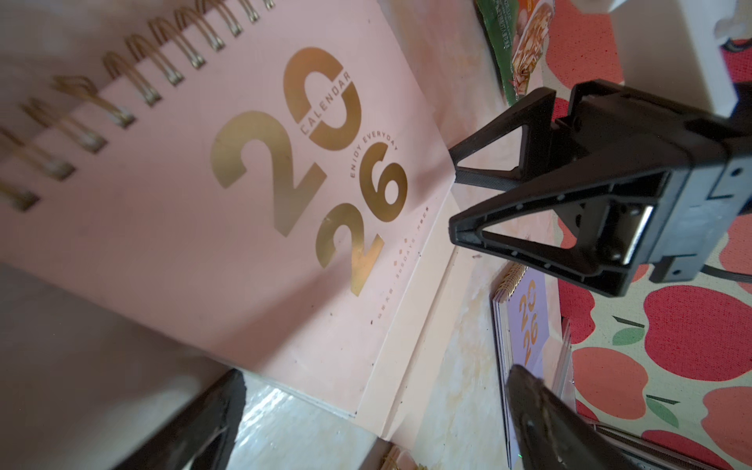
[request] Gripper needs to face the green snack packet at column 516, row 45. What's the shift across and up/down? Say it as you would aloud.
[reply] Fourteen centimetres right and twelve centimetres up.
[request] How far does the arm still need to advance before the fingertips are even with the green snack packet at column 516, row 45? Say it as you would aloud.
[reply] Twenty-four centimetres.
